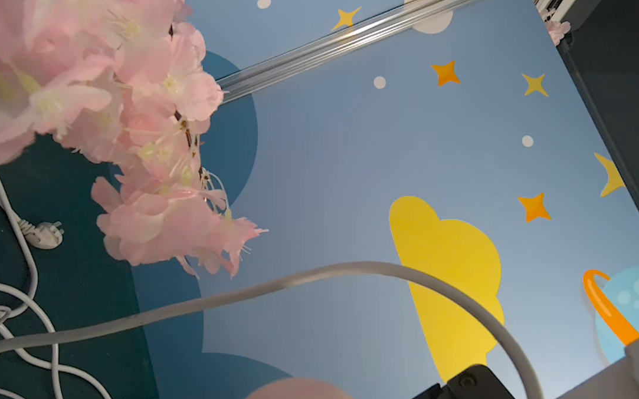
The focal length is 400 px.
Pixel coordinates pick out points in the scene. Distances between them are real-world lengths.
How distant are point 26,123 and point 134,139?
67mm

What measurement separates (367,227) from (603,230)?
1.375 feet

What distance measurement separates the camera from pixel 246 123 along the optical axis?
81.4 centimetres

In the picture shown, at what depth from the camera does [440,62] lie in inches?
32.23

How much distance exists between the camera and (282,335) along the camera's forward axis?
0.733m

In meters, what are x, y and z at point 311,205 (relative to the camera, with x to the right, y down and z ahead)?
(-0.019, 0.015, 0.776)

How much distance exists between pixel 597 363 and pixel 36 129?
2.811ft

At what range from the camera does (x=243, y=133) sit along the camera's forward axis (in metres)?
0.811

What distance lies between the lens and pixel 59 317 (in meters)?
0.501

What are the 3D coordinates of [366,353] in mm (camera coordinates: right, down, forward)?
(84, 264, 721)

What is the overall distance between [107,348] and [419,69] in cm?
73.2

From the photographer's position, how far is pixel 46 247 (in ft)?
1.654

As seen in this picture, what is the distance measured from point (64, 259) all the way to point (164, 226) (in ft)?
1.578

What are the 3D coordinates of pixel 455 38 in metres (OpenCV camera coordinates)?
(0.270, -0.300, 0.826)

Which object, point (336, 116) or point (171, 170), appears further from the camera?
point (336, 116)

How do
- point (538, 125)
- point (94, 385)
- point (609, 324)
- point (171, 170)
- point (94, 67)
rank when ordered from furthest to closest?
1. point (538, 125)
2. point (609, 324)
3. point (94, 385)
4. point (171, 170)
5. point (94, 67)

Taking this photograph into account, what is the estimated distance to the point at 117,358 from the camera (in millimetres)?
594

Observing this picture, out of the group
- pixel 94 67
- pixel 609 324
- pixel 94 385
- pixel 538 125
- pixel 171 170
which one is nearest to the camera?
pixel 94 67

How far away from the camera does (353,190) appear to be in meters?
0.778

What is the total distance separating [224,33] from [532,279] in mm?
689

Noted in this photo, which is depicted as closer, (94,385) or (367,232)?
(94,385)

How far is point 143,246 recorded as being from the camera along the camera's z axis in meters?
0.178
